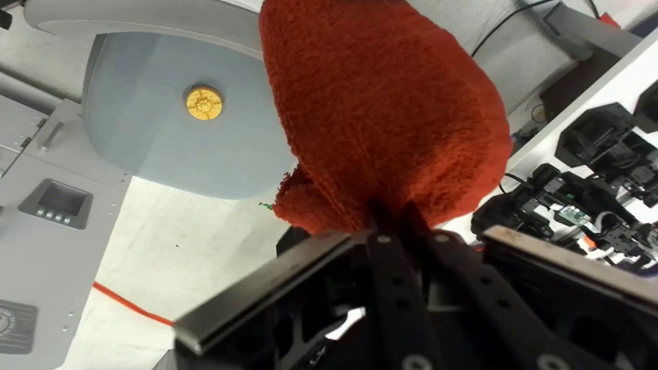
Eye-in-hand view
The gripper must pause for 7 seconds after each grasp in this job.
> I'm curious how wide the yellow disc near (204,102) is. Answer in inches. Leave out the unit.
3.0
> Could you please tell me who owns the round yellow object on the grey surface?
I'm sorry, but the photo doesn't show who owns it.
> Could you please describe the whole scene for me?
A black gripper at the bottom of the view is next to a fluffy red-orange cloth. To the left are a rounded grey surface with a yellow disc on it and some grey panels, while black mechanical parts lie on a white surface to the right. A thin orange-red cable runs across the pale floor.
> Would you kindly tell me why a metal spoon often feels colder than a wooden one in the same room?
Metal conducts heat away from your hand faster than wood does, so it feels colder even at the same temperature.
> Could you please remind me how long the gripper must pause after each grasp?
The gripper must pause for 7 seconds after each grasp.
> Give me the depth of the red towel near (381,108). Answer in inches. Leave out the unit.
6.8
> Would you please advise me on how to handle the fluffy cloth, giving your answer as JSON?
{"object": "fluffy cloth", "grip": "pinch a thick fold firmly between the jaws", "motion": "lift and move it slowly", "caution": "keep loose edges from snagging on cables or nearby equipment"}
